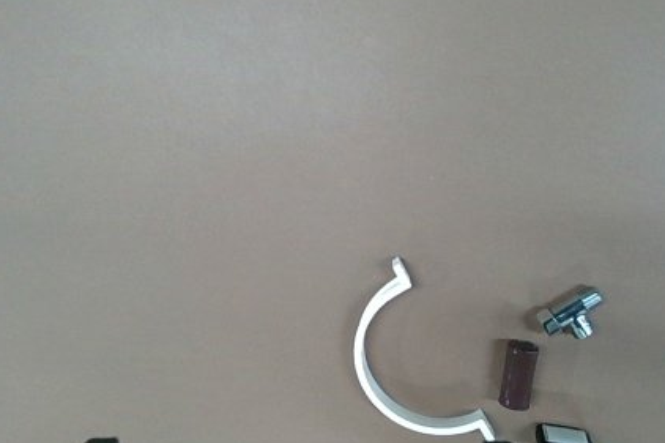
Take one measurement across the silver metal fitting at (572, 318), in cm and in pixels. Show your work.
Physical size ~ 5.8 cm
Opposite edges: (547, 333), (603, 300)
Apparent size = sqrt((603 - 547)**2 + (333 - 300)**2) = 65 px
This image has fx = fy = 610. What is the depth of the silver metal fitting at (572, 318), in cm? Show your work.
Distance = focal length * physical size / apparent size = 610 * 5.8 / 65 = 54.4 cm
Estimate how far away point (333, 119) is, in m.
0.580
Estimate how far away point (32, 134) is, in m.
0.626
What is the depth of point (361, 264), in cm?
60.2
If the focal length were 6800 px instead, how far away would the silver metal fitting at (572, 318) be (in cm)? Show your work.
Distance = focal length * physical size / apparent size = 6800 * 5.8 / 65 = 606.8 cm
